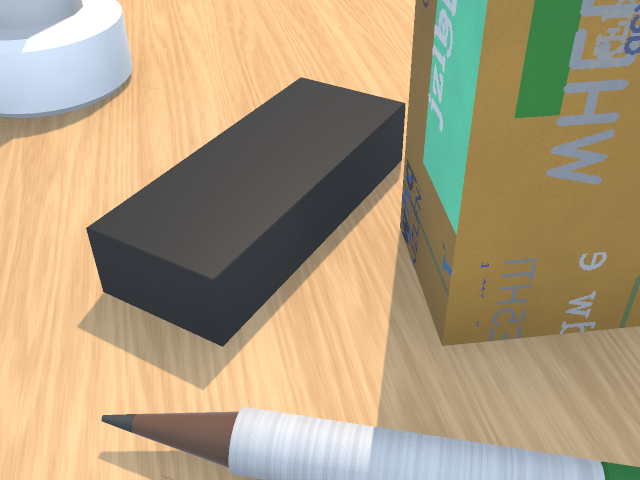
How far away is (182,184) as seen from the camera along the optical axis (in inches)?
8.55

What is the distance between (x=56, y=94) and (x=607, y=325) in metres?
0.235

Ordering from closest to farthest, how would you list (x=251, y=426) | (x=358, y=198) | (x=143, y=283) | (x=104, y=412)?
(x=251, y=426) < (x=104, y=412) < (x=143, y=283) < (x=358, y=198)

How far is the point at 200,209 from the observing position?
20.6cm

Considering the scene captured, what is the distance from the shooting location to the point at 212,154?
23.1cm

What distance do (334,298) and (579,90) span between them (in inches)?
3.70

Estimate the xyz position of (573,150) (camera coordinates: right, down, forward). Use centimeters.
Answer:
(5.8, -2.0, 16.0)

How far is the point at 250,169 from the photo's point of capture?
0.223 metres

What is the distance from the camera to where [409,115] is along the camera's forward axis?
210 millimetres

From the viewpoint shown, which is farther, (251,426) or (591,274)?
(591,274)

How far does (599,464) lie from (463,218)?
0.061m

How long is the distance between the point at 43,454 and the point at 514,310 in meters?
0.125

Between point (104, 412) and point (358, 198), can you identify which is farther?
point (358, 198)

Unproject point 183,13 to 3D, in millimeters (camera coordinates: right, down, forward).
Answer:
(-79, -131, 406)

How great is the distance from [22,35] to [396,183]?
0.166m

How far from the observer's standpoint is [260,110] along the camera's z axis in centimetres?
25.5

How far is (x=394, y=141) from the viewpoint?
0.261 meters

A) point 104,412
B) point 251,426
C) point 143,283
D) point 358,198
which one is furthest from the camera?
point 358,198

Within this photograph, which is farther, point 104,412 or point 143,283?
point 143,283

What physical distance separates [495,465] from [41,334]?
13.0 centimetres

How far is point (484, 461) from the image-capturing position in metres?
0.149

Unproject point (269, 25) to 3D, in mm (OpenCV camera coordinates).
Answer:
(-28, -119, 389)

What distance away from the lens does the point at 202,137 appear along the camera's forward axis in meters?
0.291
